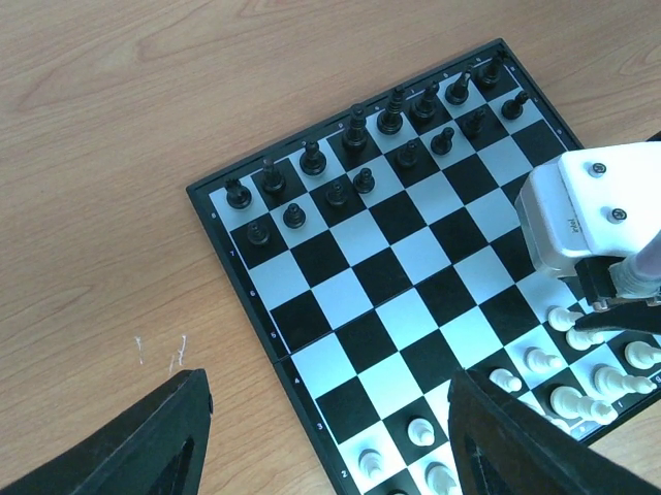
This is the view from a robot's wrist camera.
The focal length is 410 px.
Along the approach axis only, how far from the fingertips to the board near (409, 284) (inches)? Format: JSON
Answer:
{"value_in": 7}
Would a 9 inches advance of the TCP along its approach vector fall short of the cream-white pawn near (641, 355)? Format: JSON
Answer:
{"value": false}
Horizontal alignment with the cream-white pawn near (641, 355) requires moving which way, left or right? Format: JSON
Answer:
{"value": "right"}
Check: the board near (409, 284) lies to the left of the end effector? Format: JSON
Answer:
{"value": false}
